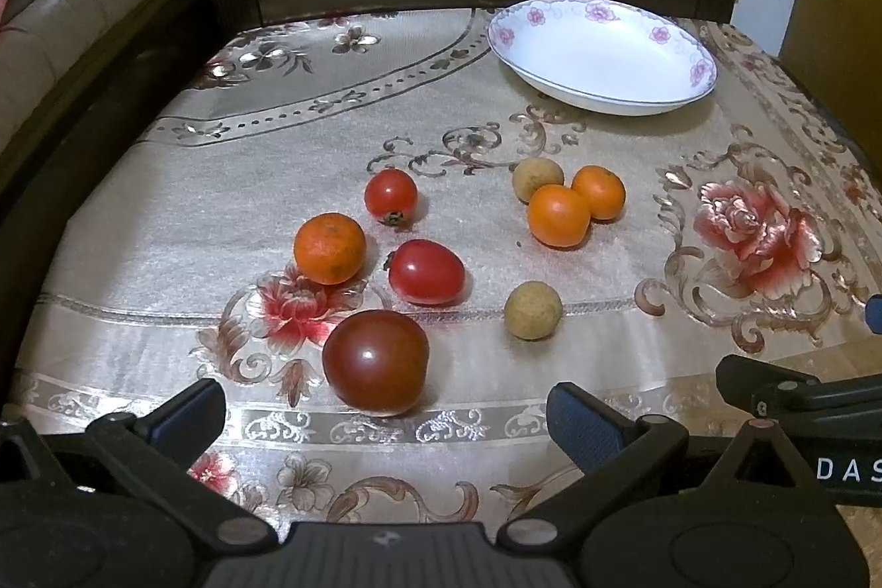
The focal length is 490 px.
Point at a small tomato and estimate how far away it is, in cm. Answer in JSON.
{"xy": [390, 196], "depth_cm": 24.6}
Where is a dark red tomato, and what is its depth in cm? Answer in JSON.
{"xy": [376, 362], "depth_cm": 17.3}
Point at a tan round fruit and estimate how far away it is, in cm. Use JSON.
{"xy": [532, 309], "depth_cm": 20.1}
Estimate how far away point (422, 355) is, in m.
0.180
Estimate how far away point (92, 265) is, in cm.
24.2
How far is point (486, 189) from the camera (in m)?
0.274
